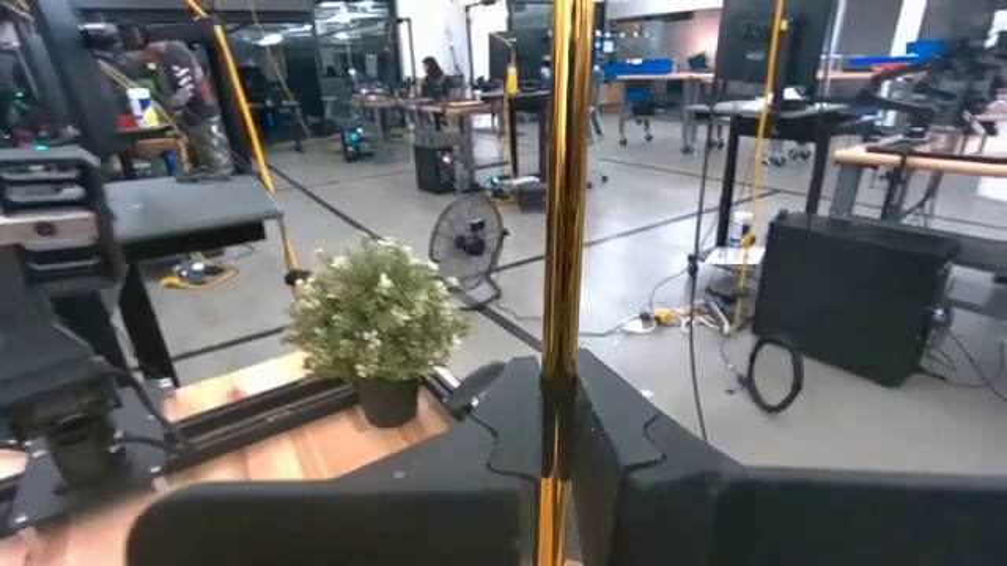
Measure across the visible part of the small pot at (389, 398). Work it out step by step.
Real size: about 6.6 cm
Edge pixels: (361, 403), (417, 403)
Apparent size = 417 - 361 = 56 px
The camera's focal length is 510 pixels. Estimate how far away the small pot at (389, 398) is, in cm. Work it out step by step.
Distance from the camera = focal length * real size / apparent size = 510 * 6.6 / 56 = 60.1 cm
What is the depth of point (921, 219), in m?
2.555
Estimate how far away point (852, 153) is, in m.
2.129
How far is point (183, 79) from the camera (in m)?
3.340
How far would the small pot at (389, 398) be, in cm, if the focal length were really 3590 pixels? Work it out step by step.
Distance from the camera = focal length * real size / apparent size = 3590 * 6.6 / 56 = 423.1 cm
